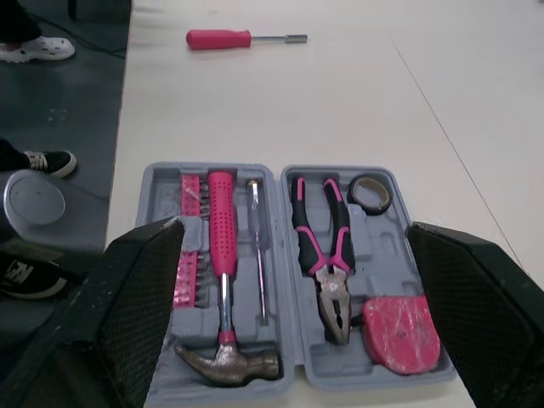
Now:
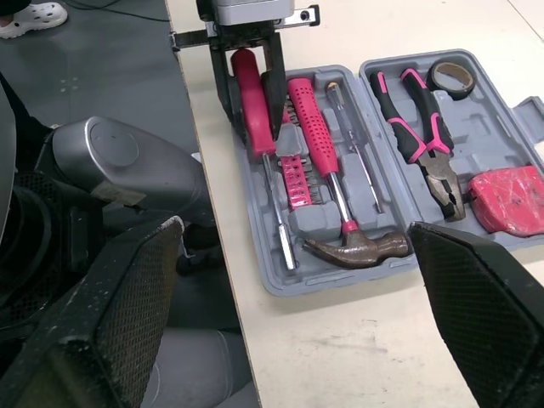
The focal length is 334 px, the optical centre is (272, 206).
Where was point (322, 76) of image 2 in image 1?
[243, 174]
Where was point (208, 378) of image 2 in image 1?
out of view
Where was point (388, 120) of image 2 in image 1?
[296, 227]
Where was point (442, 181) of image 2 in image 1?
[333, 301]
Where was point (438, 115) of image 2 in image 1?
[347, 229]
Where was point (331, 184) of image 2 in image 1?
[220, 286]
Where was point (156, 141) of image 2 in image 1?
[91, 200]
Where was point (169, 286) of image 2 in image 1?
on the gripper
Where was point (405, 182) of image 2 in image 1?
[294, 296]
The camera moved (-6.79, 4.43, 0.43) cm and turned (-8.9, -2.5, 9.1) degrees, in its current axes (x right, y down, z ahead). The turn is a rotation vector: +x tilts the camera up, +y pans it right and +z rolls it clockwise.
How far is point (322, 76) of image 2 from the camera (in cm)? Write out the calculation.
Match in image 1: (243, 174)
Lens distortion: small
Corrected for the turn = (243, 174) rotated by (8.9, 2.5, -9.1) degrees = (248, 125)
Disparity in x = 248 - 322 = -74 px
Pixels from centre = 248 - 272 = -24 px
Depth = (focal length × move right - pixels from centre × move ahead) / disparity = (334 × (-6.79) - (-24) × 0.43) / (-74) = (-2267.86 - (-10.32)) / (-74) = -2257.54 / (-74) = 30.5 cm
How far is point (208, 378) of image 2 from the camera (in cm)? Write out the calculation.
Match in image 1: out of view, so can't triangulate
Depth ≈ 33.5 cm
